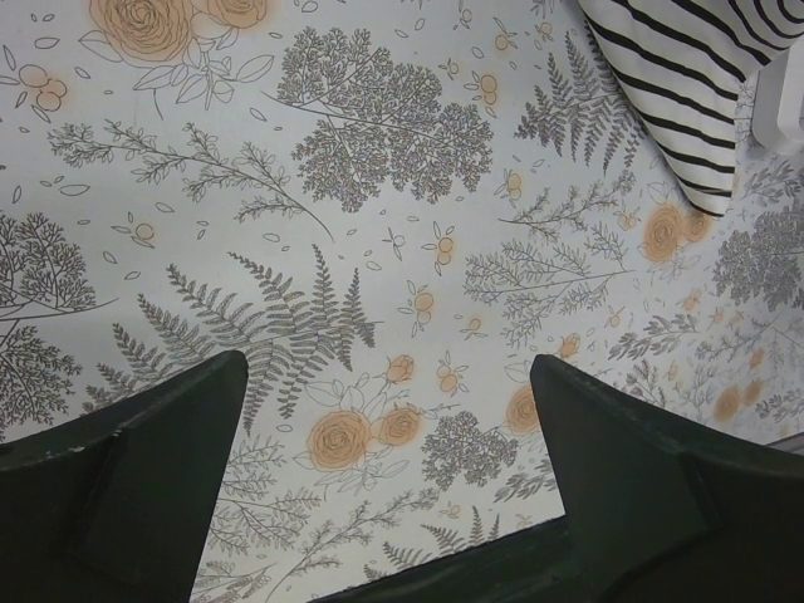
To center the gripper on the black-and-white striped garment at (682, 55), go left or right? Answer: Right.
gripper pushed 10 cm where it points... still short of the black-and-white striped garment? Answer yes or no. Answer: Yes.
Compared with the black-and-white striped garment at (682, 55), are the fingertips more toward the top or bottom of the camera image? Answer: Bottom.
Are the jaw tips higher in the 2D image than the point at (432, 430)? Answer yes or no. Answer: Yes.
